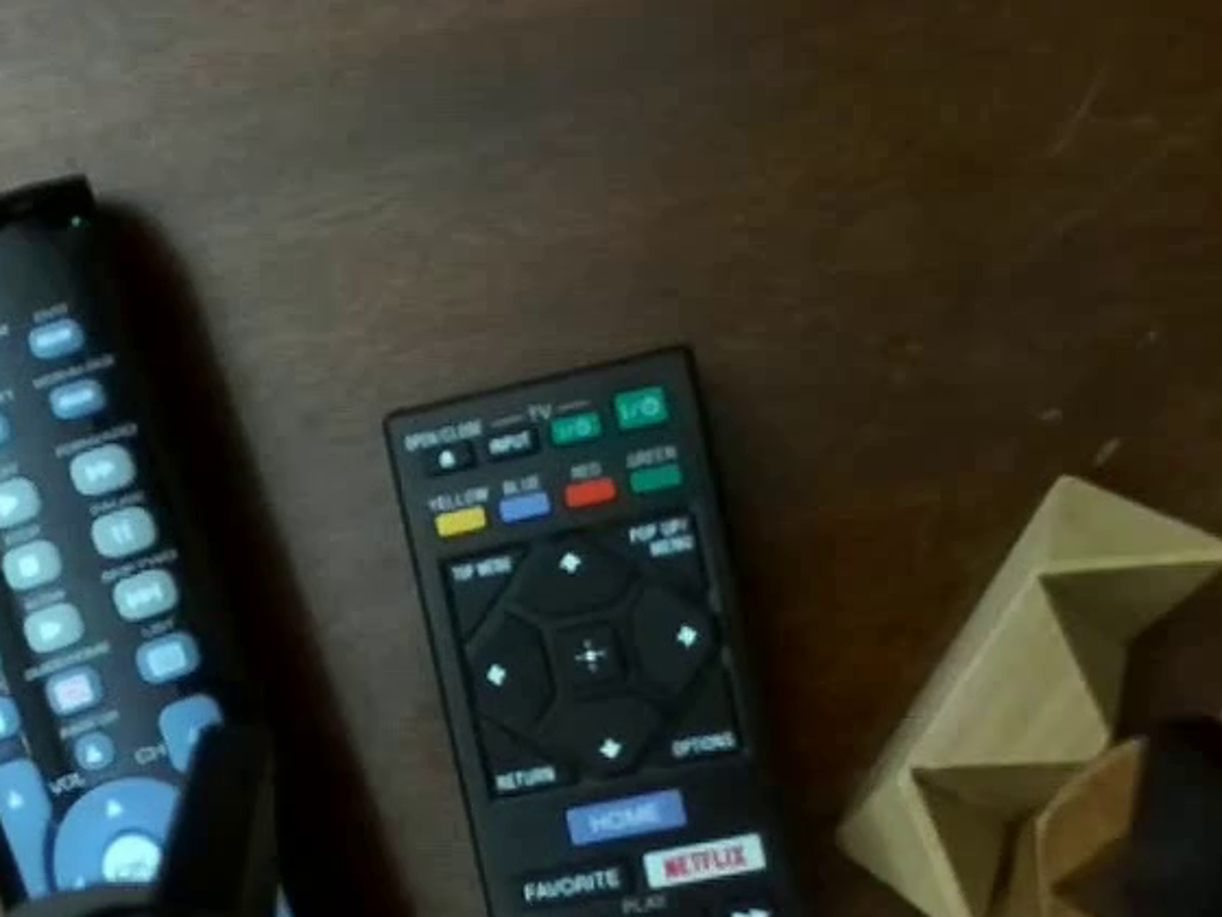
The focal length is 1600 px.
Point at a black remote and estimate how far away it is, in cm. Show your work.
Position in the image: (559, 490)
Opposite edges: (466, 796), (756, 732)
Apparent size = √((756 - 466)² + (796 - 732)²) = 297 px
Real size ≈ 4.2 cm
Depth = focal length · real size / apparent size = 1600 · 4.2 / 297 = 22.6 cm
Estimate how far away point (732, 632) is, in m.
0.22
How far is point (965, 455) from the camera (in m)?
0.23
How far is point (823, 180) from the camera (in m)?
0.24
